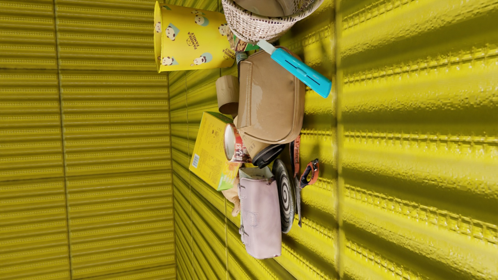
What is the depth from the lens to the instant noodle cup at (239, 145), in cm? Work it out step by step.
Edge pixels: (232, 123), (232, 162)
True size parallel to the image plane ≈ 10.9 cm
Apparent size = 162 - 123 = 39 px
Focal length ≈ 360 px
Distance = focal length * true size / apparent size = 360 * 10.9 / 39 = 100.6 cm
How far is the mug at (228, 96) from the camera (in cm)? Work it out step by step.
Edge pixels: (227, 75), (227, 114)
True size parallel to the image plane ≈ 13.2 cm
Apparent size = 114 - 75 = 39 px
Distance = focal length * true size / apparent size = 360 * 13.2 / 39 = 121.8 cm
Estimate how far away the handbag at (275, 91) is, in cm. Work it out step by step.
Edge pixels: (265, 51), (265, 143)
True size parallel to the image plane ≈ 20.0 cm
Apparent size = 143 - 51 = 92 px
Distance = focal length * true size / apparent size = 360 * 20.0 / 92 = 78.3 cm
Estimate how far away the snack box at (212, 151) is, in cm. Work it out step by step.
Edge pixels: (227, 117), (209, 185)
True size parallel to the image plane ≈ 22.3 cm
Apparent size = sqrt((227 - 209)^2 + (185 - 117)^2) = 70 px
Distance = focal length * true size / apparent size = 360 * 22.3 / 70 = 114.7 cm
